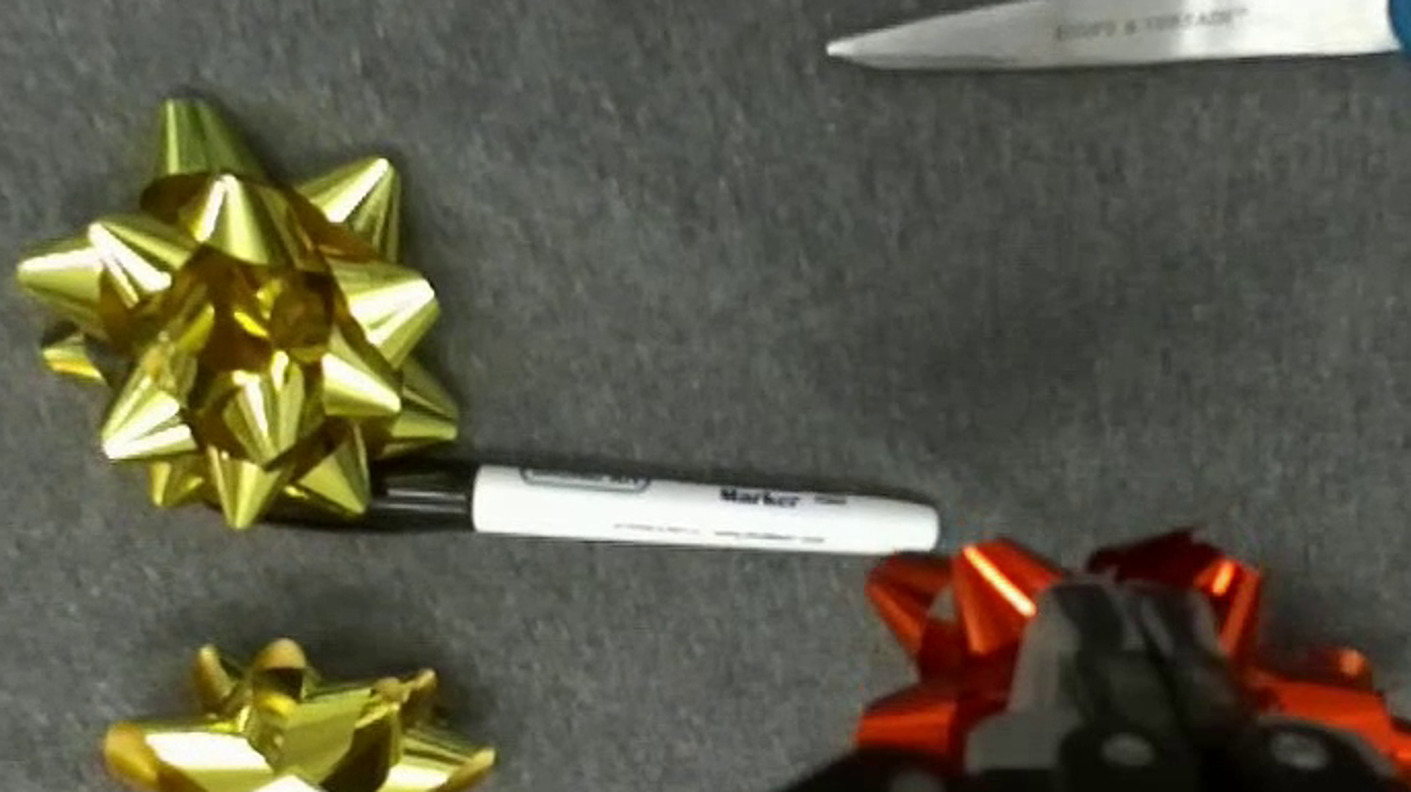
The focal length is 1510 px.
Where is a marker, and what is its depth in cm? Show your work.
Position in the image: (457, 494)
Edges: (372, 493), (939, 525)
Size in pixels = sqrt((939 - 372)**2 + (525 - 493)**2) = 568 px
Physical size ~ 10.5 cm
Distance from the camera = focal length * physical size / size in pixels = 1510 * 10.5 / 568 = 27.9 cm
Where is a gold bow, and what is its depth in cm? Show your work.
Position in the image: (237, 299)
Edges: (168, 101), (292, 500)
Size in pixels = sqrt((292 - 168)**2 + (500 - 101)**2) = 418 px
Physical size ~ 6.7 cm
Distance from the camera = focal length * physical size / size in pixels = 1510 * 6.7 / 418 = 24.2 cm
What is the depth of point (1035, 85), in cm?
24.4
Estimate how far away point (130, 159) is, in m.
0.252
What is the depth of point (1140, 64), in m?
0.239
